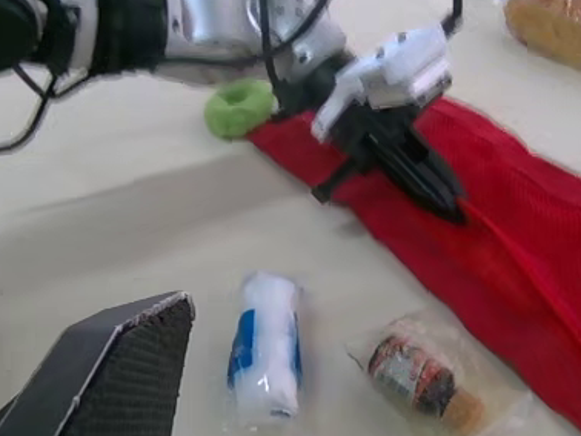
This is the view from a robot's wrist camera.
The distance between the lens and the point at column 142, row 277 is 15in.
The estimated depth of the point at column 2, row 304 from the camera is 14in.
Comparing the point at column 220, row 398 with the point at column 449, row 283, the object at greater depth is the point at column 449, row 283.
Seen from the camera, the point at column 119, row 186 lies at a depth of 18in.
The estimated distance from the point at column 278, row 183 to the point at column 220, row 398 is 8in.
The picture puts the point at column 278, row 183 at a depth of 18in.
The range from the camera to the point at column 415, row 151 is 16in.
